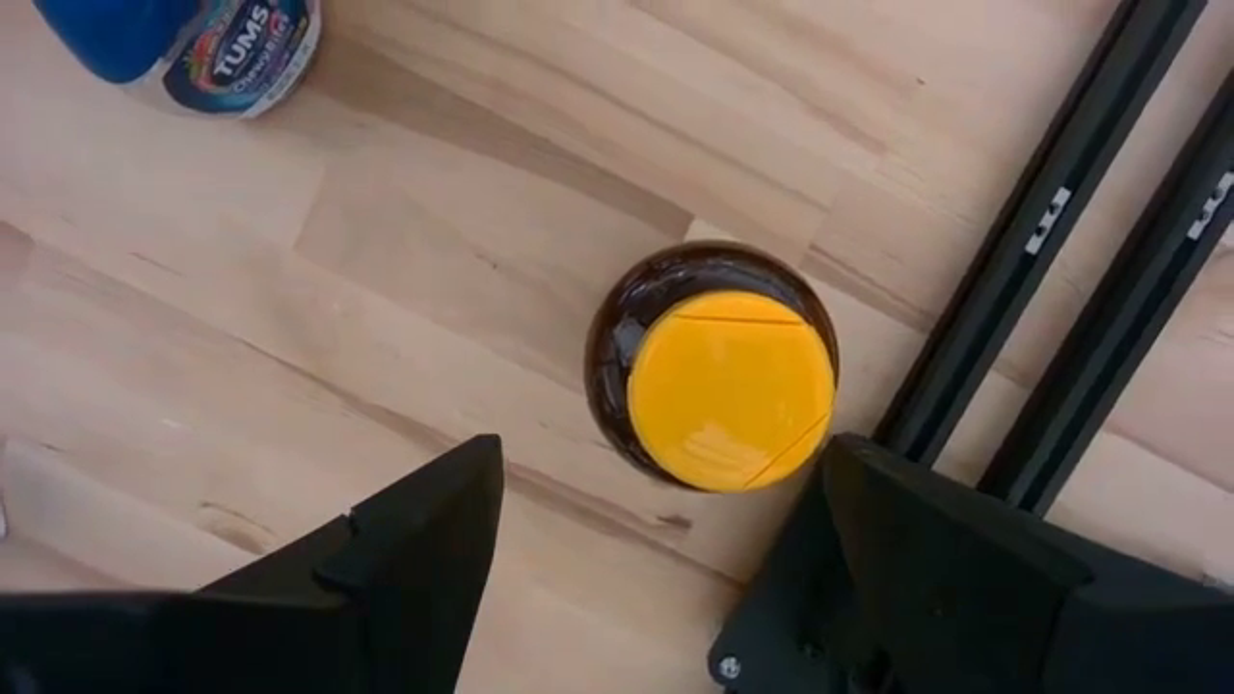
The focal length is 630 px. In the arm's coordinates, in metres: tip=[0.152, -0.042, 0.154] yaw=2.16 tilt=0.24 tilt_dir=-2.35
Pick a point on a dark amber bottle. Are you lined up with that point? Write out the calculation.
Dark amber bottle: pixel (714, 380)
Where the gripper would land: (666, 411)
Error right in the picture ≈ 0.011 m
Error up in the picture ≈ 0.007 m
Picture right, in the arm's axes = (cos(yaw), sin(yaw)) = (cos(2.16), sin(2.16)) = (-0.556, 0.831)
Picture up, in the arm's axes = (-sin(yaw), cos(yaw)) = (-0.831, -0.556)
Move = error right × picture right + error up × picture up = 0.011 × (-0.556, 0.831) + 0.007 × (-0.831, -0.556) = (-0.012, 0.005) m
Target = tip + move = (0.152, -0.042) + (-0.012, 0.005) = (0.140, -0.037) m
Length of the move = √((-0.012)² + 0.005²) = 0.013 m
Lined up (within 0.02 m)? 0.013 < 0.02, so yes
